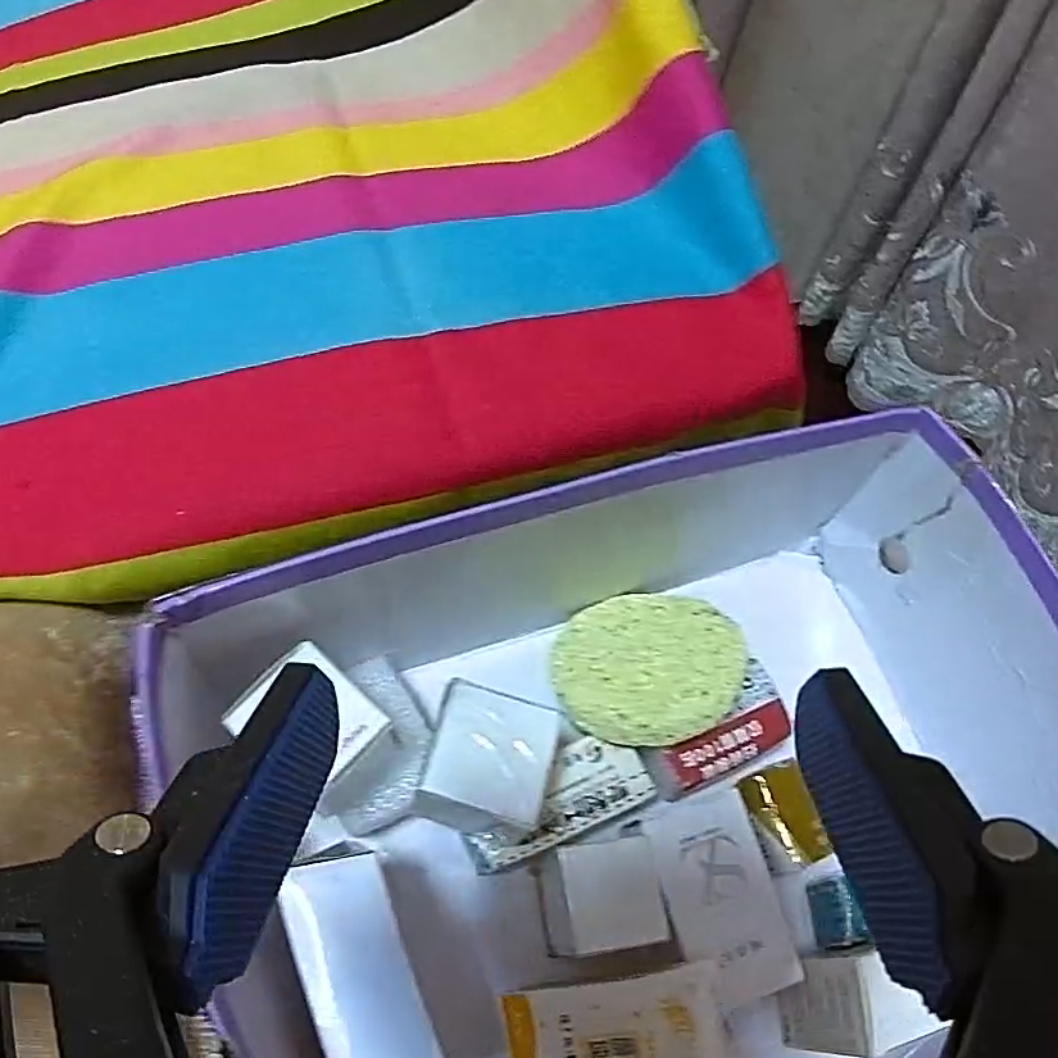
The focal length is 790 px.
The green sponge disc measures 7.6 centimetres across.
